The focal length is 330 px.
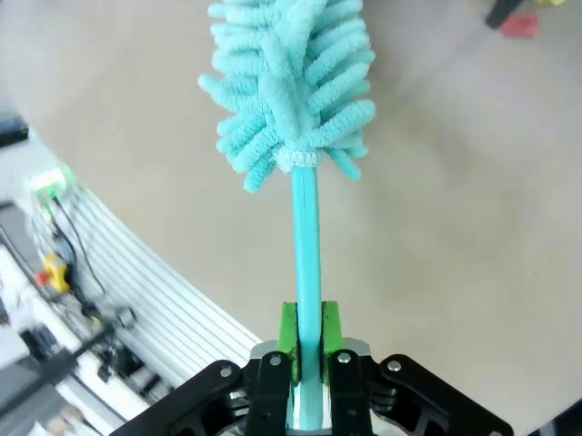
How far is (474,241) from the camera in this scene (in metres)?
0.237

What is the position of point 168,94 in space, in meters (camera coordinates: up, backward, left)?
(0.143, -0.322, 0.121)

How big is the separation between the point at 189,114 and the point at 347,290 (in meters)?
0.236

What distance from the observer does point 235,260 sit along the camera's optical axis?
359 millimetres

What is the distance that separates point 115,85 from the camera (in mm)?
354

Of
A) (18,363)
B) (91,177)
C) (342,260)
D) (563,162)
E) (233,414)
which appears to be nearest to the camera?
(233,414)

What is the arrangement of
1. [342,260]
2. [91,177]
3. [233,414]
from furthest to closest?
[91,177]
[342,260]
[233,414]

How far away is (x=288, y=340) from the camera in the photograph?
11.4cm

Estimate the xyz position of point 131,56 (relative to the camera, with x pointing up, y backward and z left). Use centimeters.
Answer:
(20.2, -32.9, 17.8)

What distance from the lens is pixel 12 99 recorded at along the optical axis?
20.30 inches

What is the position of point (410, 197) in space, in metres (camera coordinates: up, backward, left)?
(0.024, -0.251, -0.102)

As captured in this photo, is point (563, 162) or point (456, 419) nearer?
point (456, 419)

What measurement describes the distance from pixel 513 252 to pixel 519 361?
12.3 cm

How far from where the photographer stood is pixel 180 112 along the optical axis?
1.062ft

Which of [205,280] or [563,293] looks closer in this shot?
[563,293]

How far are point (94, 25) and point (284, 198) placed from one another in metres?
0.358

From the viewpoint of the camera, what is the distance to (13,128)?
0.516m

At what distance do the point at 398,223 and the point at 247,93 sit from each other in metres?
0.187

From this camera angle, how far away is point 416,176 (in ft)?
0.795

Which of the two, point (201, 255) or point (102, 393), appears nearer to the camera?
point (201, 255)

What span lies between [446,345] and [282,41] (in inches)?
11.59

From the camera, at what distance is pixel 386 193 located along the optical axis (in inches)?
10.18

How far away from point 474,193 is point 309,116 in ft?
0.586
